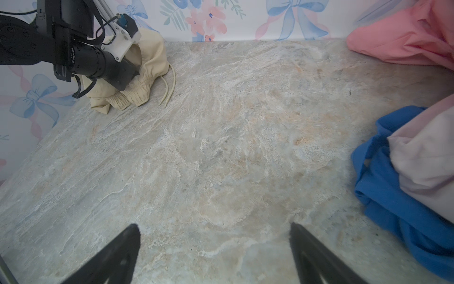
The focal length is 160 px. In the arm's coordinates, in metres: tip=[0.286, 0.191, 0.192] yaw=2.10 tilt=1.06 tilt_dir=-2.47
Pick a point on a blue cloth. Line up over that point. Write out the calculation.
Blue cloth: pixel (398, 212)
Spot straight below the gripper: (245, 243)
Offset right in the image ≈ 0.182 m
Offset up in the image ≈ 0.024 m
Image right, in the arm's axes = (cos(yaw), sin(yaw)) = (cos(2.10), sin(2.10)) = (-0.505, 0.863)
Image up, in the arm's axes = (-sin(yaw), cos(yaw)) = (-0.863, -0.505)
Move = offset right × image right + offset up × image up = 0.182 × (-0.505, 0.863) + 0.024 × (-0.863, -0.505) = (-0.113, 0.145) m
New position = tip + move = (0.286, 0.191) + (-0.113, 0.145) = (0.173, 0.336) m
Length of the move = √((-0.113)² + 0.145²) = 0.184 m
Lined up before the move (within 0.02 m)? 0.184 ≥ 0.02, so no
